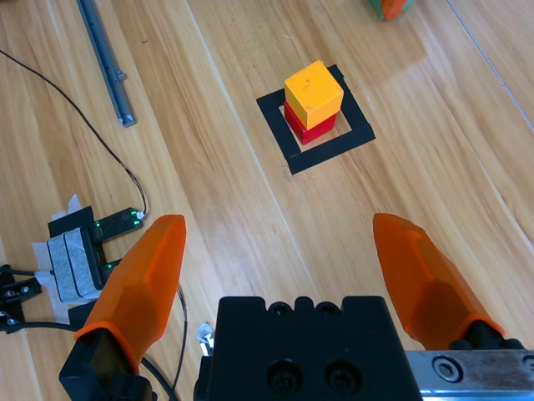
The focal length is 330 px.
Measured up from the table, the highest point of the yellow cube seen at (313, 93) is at 7.8 cm.
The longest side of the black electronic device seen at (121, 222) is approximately 6.0 cm.
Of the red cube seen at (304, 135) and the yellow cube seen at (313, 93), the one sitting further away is the red cube.
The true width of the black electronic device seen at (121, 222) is 2.5 cm.
